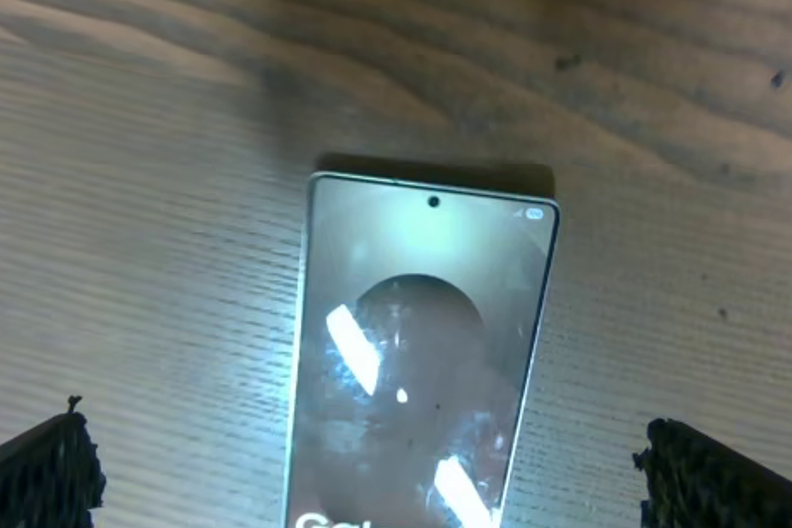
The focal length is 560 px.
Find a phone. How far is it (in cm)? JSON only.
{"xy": [426, 253], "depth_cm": 17.4}
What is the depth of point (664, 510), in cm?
9.2
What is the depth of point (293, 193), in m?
0.182
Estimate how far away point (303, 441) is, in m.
0.193
